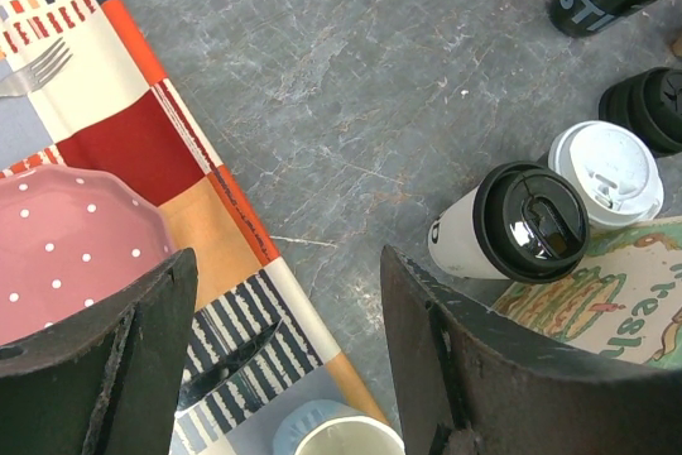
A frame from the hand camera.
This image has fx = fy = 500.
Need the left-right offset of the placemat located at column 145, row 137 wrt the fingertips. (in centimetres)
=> Left: 12.6 centimetres
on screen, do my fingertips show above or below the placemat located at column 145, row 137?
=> Below
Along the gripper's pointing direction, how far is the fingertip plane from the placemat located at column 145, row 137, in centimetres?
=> 23.3 centimetres
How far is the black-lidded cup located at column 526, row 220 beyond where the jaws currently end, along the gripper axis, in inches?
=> 4.8 inches
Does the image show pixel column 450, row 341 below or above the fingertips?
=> Below
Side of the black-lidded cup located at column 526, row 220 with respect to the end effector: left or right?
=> Right
